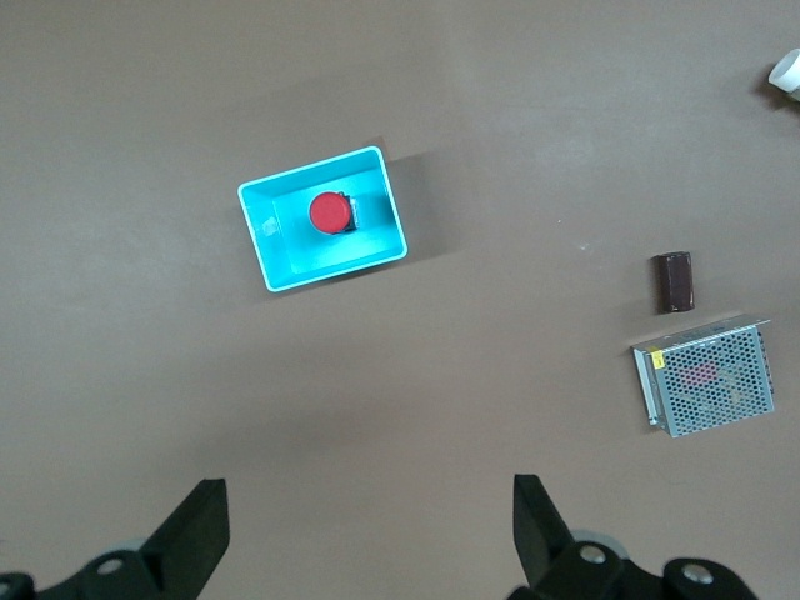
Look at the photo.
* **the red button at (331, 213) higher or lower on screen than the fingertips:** higher
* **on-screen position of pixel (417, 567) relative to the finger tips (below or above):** below
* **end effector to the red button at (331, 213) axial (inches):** 12
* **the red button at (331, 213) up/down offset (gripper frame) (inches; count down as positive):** -5
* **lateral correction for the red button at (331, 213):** left
